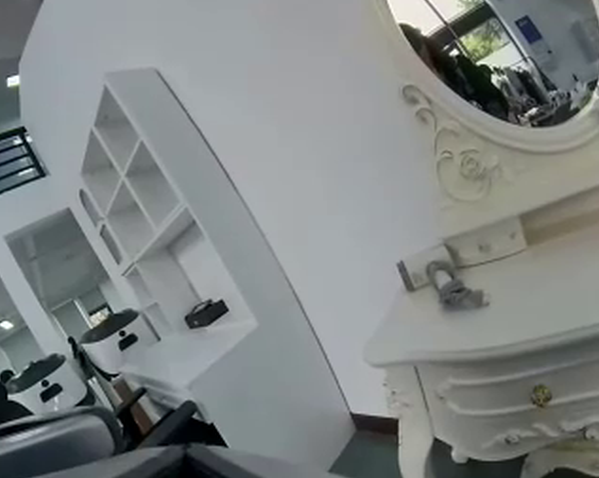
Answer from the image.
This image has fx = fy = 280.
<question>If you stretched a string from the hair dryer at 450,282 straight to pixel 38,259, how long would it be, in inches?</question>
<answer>approximately 170.3 in</answer>
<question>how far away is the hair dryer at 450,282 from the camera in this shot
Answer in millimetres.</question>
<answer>approximately 528 mm</answer>
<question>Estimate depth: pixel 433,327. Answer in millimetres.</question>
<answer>approximately 503 mm</answer>
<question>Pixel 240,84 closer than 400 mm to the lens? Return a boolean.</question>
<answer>false</answer>
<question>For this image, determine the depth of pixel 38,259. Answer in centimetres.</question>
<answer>approximately 276.0 cm</answer>
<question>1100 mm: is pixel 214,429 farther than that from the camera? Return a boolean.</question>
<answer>false</answer>
